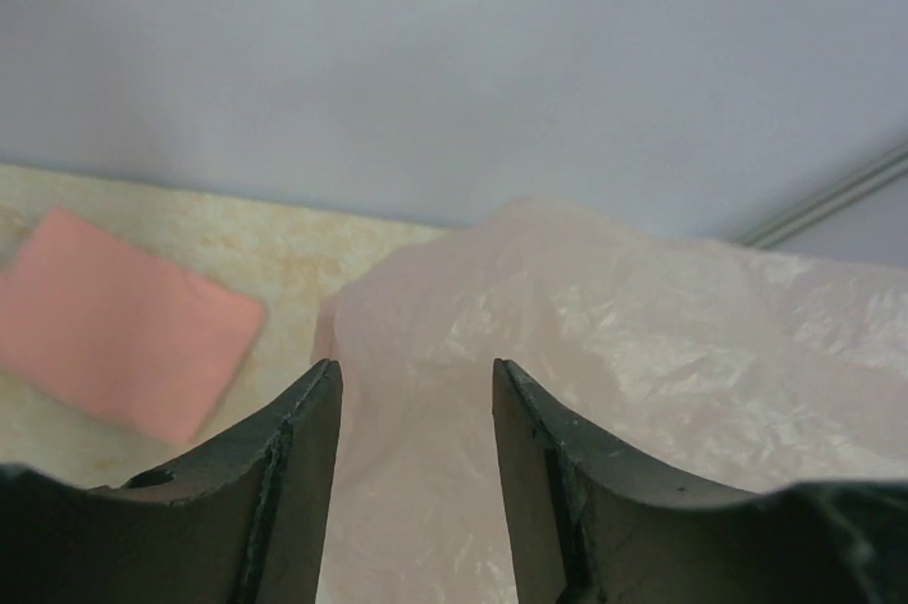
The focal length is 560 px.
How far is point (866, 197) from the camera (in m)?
0.78
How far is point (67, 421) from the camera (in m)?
0.50
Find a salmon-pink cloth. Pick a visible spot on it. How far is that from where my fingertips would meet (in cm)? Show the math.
Where the fingertips would meet: at (415, 369), depth: about 14.9 cm
Salmon-pink cloth: at (95, 319), depth: about 51.3 cm
Forward = object depth - fingertip depth = 51.3 - 14.9 = 36.4 cm
Right of the fingertips: about -29.8 cm
Down from the fingertips: about 0.1 cm
Total distance = sqrt(forward^2 + right^2 + down^2) = sqrt(36.4^2 + (-29.8)^2 + 0.1^2) = 47.0 cm
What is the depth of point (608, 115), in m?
0.62
